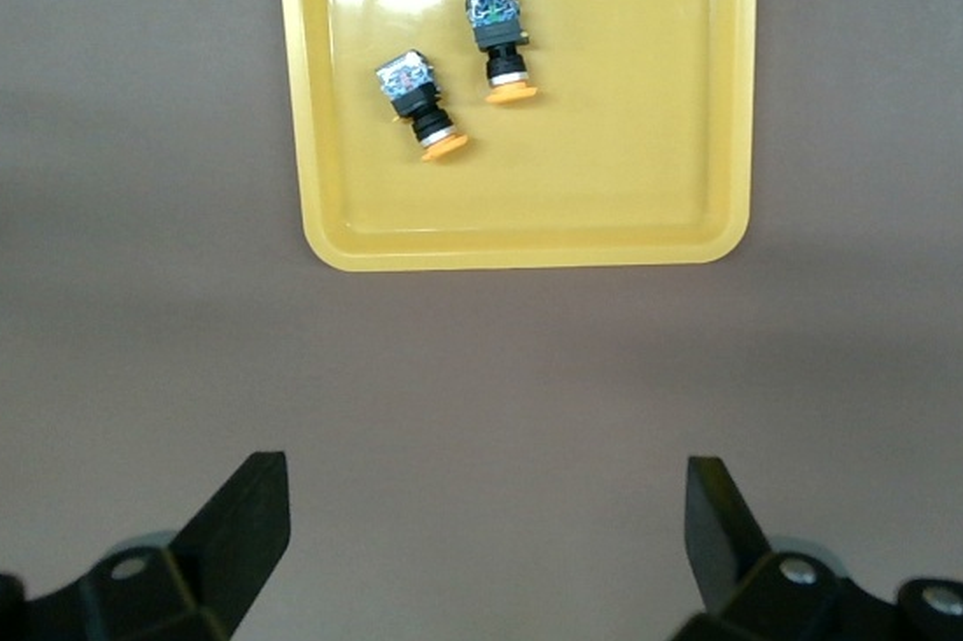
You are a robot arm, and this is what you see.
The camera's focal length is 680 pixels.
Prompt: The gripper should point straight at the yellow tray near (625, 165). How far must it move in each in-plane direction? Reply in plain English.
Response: Needs 8.2 centimeters right and 6.3 centimeters up to point at the yellow tray near (625, 165).

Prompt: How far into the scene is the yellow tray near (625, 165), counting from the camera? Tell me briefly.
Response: Looks like 52.5 centimeters.

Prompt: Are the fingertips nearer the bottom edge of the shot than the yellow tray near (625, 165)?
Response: Yes.

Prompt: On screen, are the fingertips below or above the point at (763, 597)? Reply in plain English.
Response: The fingertips appear above the point at (763, 597) in the picture.

